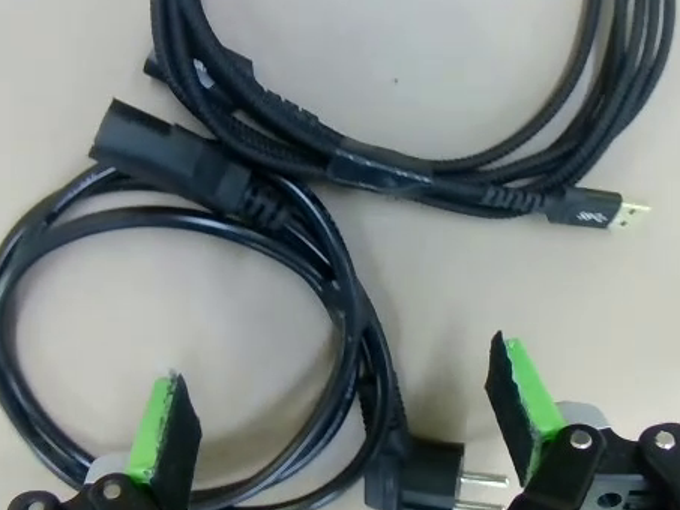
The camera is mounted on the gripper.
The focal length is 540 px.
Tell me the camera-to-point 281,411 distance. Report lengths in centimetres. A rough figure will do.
Close to 20 cm.
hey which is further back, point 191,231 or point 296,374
Point 296,374 is deeper.
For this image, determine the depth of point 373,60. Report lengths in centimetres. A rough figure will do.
The camera is 16 cm from point 373,60.
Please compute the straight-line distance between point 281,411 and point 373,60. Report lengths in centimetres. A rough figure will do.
Close to 13 cm.
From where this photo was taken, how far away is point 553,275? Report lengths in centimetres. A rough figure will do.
The camera is 18 cm from point 553,275.
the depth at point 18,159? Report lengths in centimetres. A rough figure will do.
17 cm from the camera.
